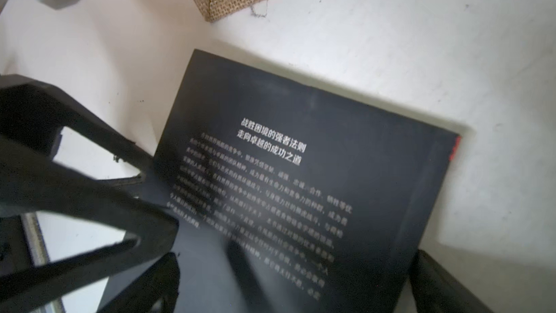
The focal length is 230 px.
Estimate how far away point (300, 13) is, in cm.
13.1
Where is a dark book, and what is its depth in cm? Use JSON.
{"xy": [297, 178], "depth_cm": 10.8}
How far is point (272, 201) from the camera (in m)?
0.112
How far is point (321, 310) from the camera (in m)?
0.097
